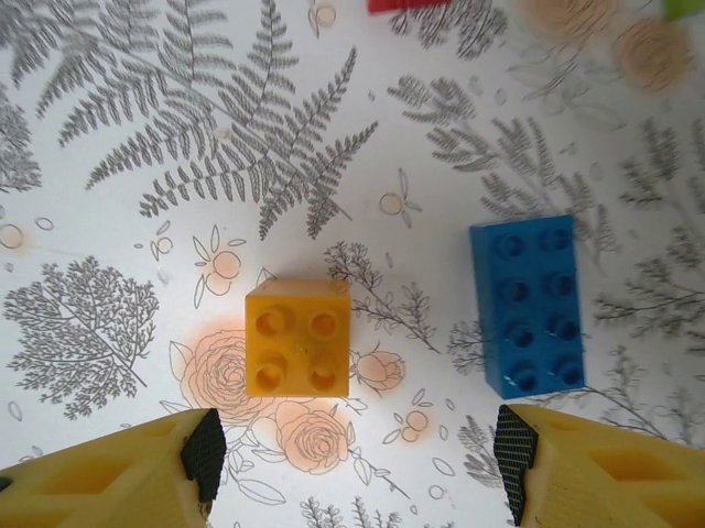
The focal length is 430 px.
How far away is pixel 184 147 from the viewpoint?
0.160m

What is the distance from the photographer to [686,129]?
0.546 ft

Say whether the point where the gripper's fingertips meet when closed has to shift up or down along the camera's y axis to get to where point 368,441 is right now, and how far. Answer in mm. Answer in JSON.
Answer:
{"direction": "down", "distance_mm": 36}

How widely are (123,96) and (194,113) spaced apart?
0.087 feet

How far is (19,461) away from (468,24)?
0.243 meters

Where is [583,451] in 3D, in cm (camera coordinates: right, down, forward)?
(3.7, 3.1, 6.9)

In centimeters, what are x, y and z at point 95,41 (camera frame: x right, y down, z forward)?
(-9.5, -8.1, 15.5)

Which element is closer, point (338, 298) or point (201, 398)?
point (338, 298)

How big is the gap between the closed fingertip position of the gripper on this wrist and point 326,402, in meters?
0.081

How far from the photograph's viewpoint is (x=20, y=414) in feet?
0.548

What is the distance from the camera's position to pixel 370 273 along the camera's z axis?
6.58 inches

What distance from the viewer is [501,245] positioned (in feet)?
0.477

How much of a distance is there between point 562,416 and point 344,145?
0.385 ft

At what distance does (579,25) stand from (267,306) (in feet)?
0.510

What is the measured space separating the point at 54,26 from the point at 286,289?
12.9 centimetres

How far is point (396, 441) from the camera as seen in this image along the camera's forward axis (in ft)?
0.571

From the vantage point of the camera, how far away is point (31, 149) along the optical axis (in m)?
0.158

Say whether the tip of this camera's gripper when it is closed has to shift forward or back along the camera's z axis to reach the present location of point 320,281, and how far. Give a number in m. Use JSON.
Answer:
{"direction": "forward", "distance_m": 0.072}

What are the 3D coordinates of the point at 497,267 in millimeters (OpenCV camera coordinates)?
(49, 1, 149)

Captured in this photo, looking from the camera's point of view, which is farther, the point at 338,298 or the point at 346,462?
the point at 346,462

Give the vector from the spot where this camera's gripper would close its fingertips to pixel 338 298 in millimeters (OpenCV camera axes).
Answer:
(-6, -25, 34)

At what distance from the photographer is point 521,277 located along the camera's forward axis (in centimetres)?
14.9

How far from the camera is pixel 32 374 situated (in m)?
0.166
